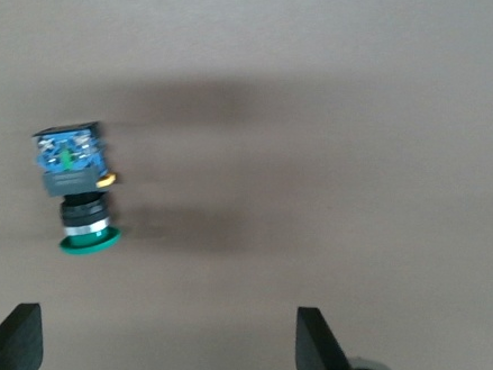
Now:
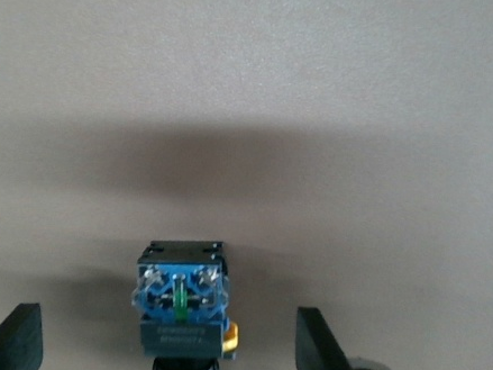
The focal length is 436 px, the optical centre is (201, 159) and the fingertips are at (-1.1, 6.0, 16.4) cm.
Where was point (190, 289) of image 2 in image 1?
[70, 148]
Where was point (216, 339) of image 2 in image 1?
[91, 178]
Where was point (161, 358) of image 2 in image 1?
[63, 198]
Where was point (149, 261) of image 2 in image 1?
[40, 133]
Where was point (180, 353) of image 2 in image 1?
[71, 191]
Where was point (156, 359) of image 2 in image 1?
[62, 201]
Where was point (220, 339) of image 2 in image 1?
[94, 178]
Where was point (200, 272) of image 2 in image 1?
[75, 136]
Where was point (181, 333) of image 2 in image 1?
[69, 178]
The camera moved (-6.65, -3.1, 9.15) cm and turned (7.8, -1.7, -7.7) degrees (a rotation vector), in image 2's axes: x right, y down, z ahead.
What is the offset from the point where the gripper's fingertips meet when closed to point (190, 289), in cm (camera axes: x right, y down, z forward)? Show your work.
Match in image 1: (70, 148)
Lens distortion: small
Without the rotation = (70, 148) rotated by (-7.8, 1.7, 7.7) degrees = (82, 191)
Disparity in x = 82 - 190 = -108 px
Pixels from centre = 82 - 201 = -119 px
Depth = (focal length * move right - pixels from centre * move ahead) / disparity = (436 * (-6.65) - (-119) * 9.15) / (-108) = (-2899.4 - (-1088.85)) / (-108) = -1810.55 / (-108) = 16.8 cm
Right of the camera = (x - centre x) * depth / focal length = (190 - 201) * 16.8 / 436 = -0.4 cm
Down from the camera = (y - centre y) * depth / focal length = (289 - 159) * 16.8 / 436 = 5.0 cm
From the fingertips = (right, down, depth) - fingertips = (-0.4, 5.0, 16.8) - (-1.1, 6.0, 16.4) = (0.7, -1.0, 0.4) cm
Between the fingers? maybe
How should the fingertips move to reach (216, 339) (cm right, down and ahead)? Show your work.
Match in image 1: (91, 178)
Lens distortion: small
Without the rotation = (91, 178) rotated by (-7.8, 1.7, 7.7) degrees = (98, 223)
Disparity in x = 98 - 216 = -118 px
Pixels from centre = 98 - 201 = -103 px
Depth = (focal length * move right - pixels from centre * move ahead) / disparity = (436 * (-6.65) - (-103) * 9.15) / (-118) = (-2899.4 - (-942.45)) / (-118) = -1956.95 / (-118) = 16.6 cm
Right of the camera = (x - centre x) * depth / focal length = (216 - 201) * 16.6 / 436 = 0.6 cm
Down from the camera = (y - centre y) * depth / focal length = (339 - 159) * 16.6 / 436 = 6.9 cm
From the fingertips = (right, down, depth) - fingertips = (0.6, 6.9, 16.6) - (-1.1, 6.0, 16.4) = (1.7, 0.9, 0.2) cm
Between the fingers? yes
